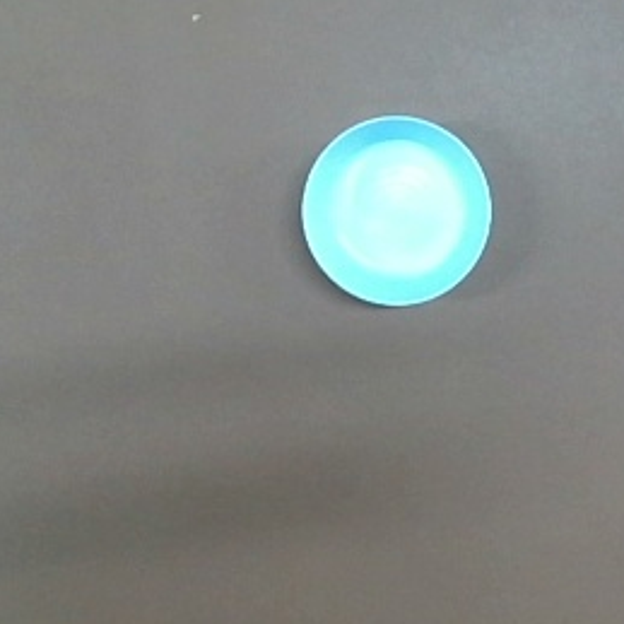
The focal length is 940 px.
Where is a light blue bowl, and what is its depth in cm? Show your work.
Position in the image: (396, 193)
Endpoints: (302, 210), (490, 210)
Size in the image = 490 - 302 = 188 px
Actual size ~ 12.2 cm
Distance from the camera = focal length * actual size / size in the image = 940 * 12.2 / 188 = 61.0 cm
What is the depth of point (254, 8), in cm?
62.0
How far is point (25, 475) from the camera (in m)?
0.67
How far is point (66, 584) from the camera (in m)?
0.68
